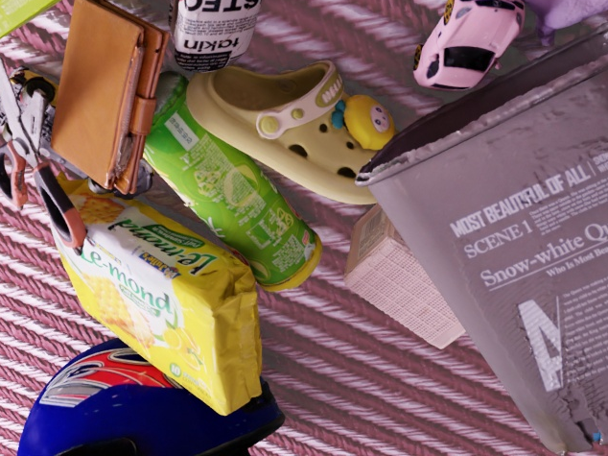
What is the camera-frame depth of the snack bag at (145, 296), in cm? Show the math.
Edges: (53, 230), (260, 394)
Physical size parallel to the image plane ≈ 24.3 cm
Apparent size = sqrt((260 - 53)^2 + (394 - 230)^2) = 264 px
Focal length ≈ 880 px
Distance = focal length * physical size / apparent size = 880 * 24.3 / 264 = 81.0 cm
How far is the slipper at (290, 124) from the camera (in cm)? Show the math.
Edges: (185, 90), (375, 200)
Physical size parallel to the image plane ≈ 17.2 cm
Apparent size = sqrt((375 - 185)^2 + (200 - 90)^2) = 220 px
Distance = focal length * physical size / apparent size = 880 * 17.2 / 220 = 68.8 cm
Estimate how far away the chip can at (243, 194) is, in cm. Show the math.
Edges: (158, 85), (313, 271)
Physical size parallel to the image plane ≈ 20.9 cm
Apparent size = sqrt((313 - 158)^2 + (271 - 85)^2) = 242 px
Distance = focal length * physical size / apparent size = 880 * 20.9 / 242 = 76.0 cm
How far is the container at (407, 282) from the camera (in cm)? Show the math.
Edges: (357, 220), (445, 348)
Physical size parallel to the image plane ≈ 13.6 cm
Apparent size = sqrt((445 - 357)^2 + (348 - 220)^2) = 155 px
Distance = focal length * physical size / apparent size = 880 * 13.6 / 155 = 77.2 cm
